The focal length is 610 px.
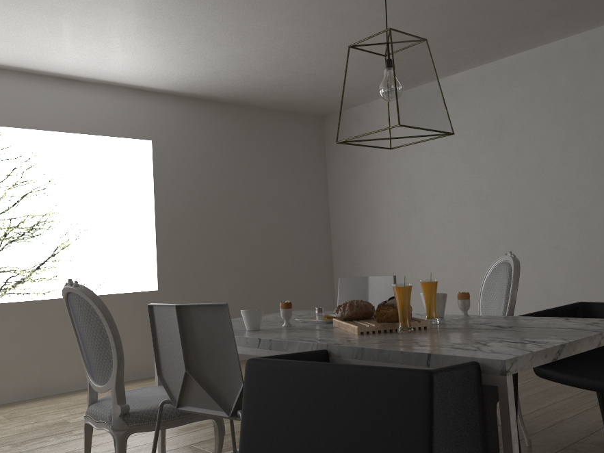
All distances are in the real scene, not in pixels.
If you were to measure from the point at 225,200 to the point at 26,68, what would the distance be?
1.96 meters

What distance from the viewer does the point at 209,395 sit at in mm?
1778

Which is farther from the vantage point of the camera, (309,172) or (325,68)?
(309,172)

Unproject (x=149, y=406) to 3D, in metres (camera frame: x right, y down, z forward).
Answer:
(-0.52, 0.62, 2.10)

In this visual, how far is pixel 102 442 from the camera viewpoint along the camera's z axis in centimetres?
309

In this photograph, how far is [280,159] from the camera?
6022mm

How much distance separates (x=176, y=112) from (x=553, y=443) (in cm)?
395

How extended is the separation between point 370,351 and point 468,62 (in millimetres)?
3742

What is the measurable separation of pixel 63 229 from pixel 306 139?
255 cm

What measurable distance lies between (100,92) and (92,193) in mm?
877

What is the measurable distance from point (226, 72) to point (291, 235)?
1.88 meters

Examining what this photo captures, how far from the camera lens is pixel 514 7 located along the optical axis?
151 inches

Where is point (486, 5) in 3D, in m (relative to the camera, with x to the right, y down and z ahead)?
(1.15, -1.39, 3.76)

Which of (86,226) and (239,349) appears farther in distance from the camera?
(86,226)

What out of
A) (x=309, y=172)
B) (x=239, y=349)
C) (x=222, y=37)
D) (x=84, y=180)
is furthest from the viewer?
(x=309, y=172)

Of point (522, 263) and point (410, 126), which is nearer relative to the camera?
point (410, 126)

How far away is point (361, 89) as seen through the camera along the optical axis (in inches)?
216

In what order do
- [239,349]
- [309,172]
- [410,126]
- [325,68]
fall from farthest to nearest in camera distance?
[309,172] > [325,68] > [239,349] > [410,126]

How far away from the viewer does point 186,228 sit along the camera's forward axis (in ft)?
17.3

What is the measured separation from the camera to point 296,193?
612 centimetres

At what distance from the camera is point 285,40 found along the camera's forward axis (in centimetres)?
415

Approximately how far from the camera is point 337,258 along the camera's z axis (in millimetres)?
6309

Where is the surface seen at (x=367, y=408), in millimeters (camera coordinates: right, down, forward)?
(149, 412, 1381)
